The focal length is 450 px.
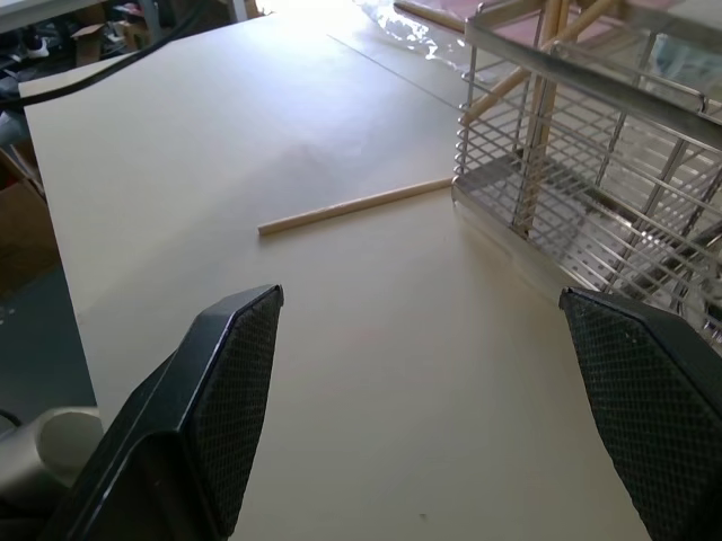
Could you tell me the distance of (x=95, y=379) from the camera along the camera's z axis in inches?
10.78

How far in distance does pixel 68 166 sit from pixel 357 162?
289mm

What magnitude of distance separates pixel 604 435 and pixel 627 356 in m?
0.02

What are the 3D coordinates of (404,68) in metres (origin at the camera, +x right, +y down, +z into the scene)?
(0.060, -0.245, 0.535)

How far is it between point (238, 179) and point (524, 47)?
0.27m

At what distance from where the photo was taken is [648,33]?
23.8 centimetres

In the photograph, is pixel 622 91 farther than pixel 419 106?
No

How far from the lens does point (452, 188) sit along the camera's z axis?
35.1 centimetres

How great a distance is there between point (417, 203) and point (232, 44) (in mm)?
424

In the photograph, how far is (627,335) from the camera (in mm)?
75

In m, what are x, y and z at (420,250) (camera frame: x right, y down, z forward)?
(0.048, -0.015, 0.326)

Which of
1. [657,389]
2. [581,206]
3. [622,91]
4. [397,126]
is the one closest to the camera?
[657,389]

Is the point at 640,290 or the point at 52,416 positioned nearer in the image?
the point at 640,290

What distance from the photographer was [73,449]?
0.38 m

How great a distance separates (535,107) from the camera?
0.25 meters

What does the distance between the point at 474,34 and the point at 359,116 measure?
0.23 m

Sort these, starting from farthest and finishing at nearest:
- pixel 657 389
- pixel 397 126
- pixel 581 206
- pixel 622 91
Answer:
pixel 397 126, pixel 581 206, pixel 622 91, pixel 657 389

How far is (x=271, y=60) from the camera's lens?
1.878 ft

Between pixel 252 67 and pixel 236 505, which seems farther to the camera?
pixel 252 67

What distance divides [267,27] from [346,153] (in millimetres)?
365

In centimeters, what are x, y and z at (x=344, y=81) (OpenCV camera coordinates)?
(-1.2, -22.3, 52.1)

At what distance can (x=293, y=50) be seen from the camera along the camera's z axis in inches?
23.31

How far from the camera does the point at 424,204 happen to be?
0.36m
